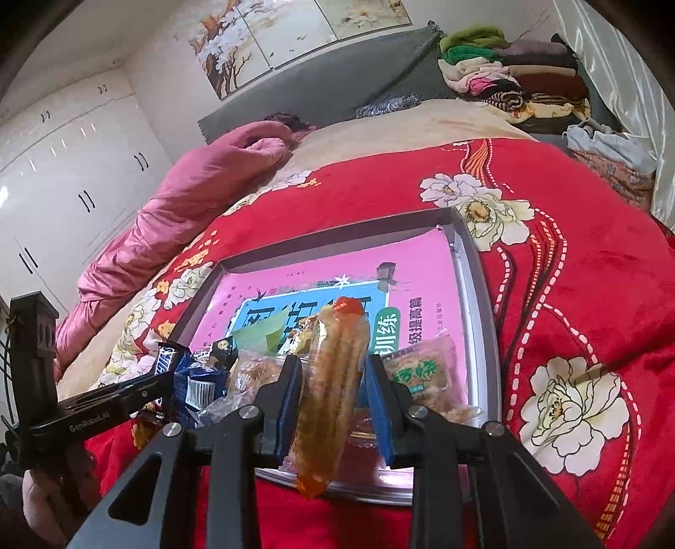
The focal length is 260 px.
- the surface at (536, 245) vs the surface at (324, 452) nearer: The surface at (324, 452).
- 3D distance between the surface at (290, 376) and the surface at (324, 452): 3.9 cm.
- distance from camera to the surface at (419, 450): 6.2 cm.
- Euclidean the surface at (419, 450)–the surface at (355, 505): 7.1 cm.
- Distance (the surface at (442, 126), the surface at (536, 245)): 66.3 cm.
